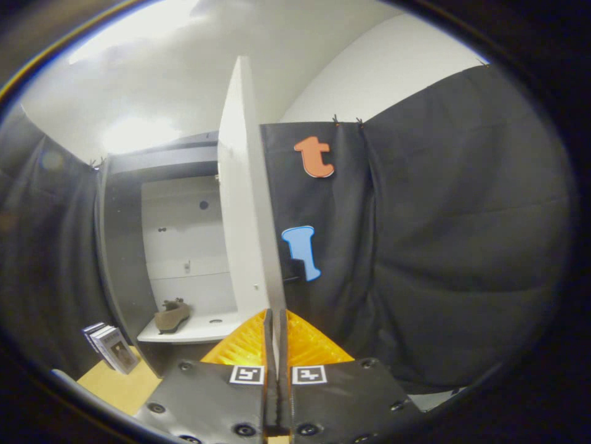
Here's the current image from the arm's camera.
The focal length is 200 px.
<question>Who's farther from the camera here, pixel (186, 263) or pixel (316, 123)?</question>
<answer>pixel (316, 123)</answer>
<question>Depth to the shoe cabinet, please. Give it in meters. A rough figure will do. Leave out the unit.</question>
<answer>0.48</answer>
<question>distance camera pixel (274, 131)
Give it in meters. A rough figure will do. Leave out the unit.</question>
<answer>1.09</answer>
